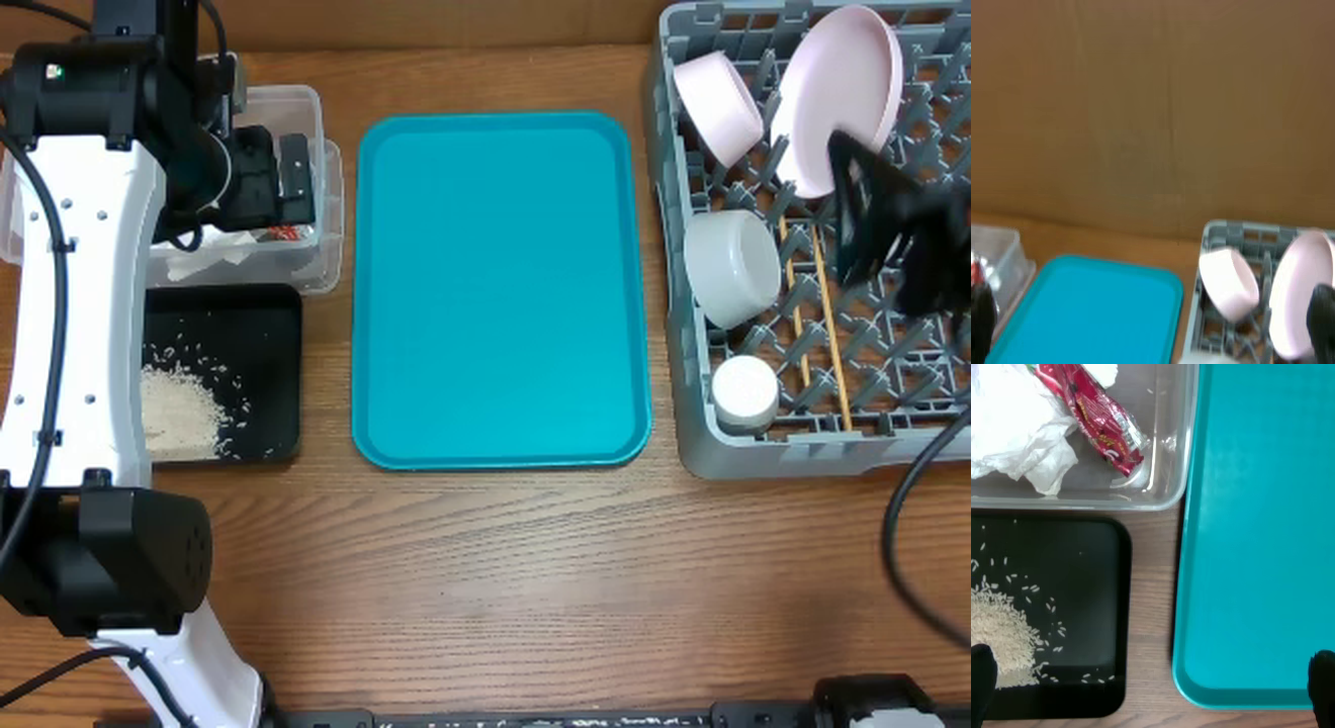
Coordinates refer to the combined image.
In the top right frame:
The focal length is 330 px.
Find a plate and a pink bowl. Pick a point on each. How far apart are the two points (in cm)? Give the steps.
Plate: pixel (1304, 288), depth ≈ 49.9 cm
Pink bowl: pixel (1228, 281), depth ≈ 50.0 cm
Difference across the image ≈ 11.8 cm
Depth difference = 50.0 − 49.9 = 0.1 cm
Total distance = √(difference across the image² + depth difference²) = √(11.8² + 0.1²) = 11.8 cm
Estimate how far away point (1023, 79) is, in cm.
60.2
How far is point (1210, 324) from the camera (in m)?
0.565
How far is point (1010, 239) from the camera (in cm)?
66.9
